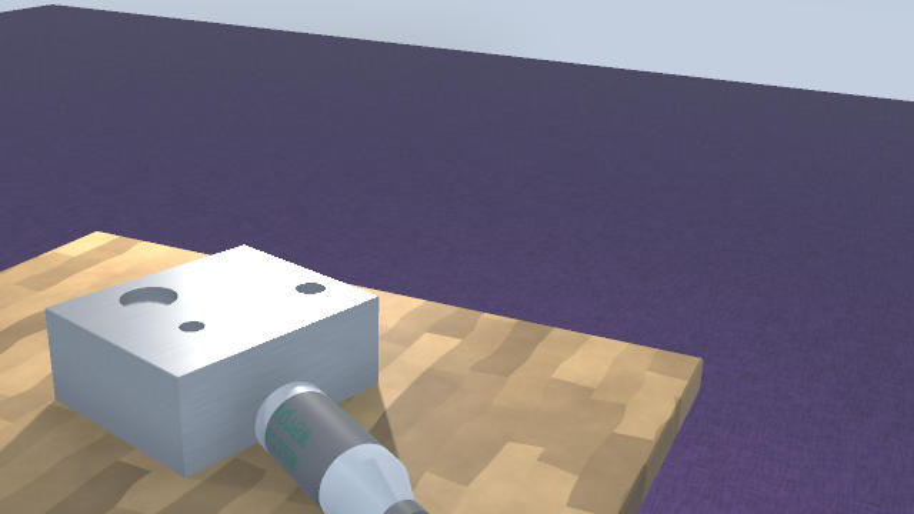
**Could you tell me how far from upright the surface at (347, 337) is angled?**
0 degrees

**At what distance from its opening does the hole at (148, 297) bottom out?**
6 millimeters

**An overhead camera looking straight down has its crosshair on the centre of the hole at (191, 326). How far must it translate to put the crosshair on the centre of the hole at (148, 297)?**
61 millimeters

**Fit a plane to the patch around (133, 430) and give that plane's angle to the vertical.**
0 degrees

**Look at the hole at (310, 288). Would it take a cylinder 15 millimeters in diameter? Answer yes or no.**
Yes

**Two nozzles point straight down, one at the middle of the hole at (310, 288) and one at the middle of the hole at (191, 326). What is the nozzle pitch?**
99 millimeters

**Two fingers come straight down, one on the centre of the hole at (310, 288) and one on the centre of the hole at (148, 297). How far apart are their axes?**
113 millimeters

